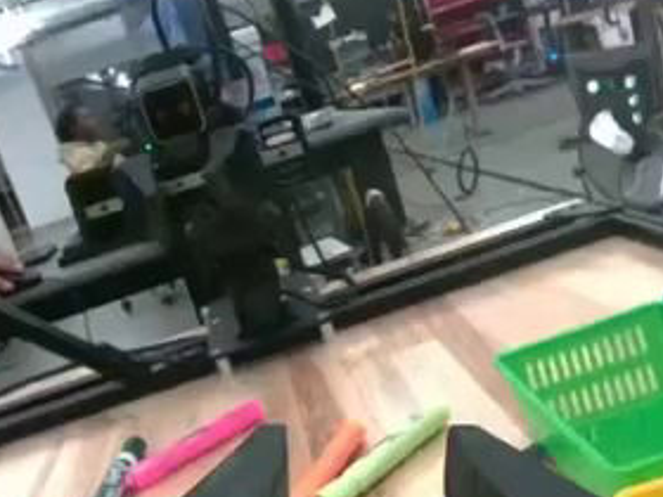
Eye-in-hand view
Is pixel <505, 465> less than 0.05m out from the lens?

no

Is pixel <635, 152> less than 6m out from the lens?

yes

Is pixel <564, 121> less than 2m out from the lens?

no

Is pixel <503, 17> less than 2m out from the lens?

no

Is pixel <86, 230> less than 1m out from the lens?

yes

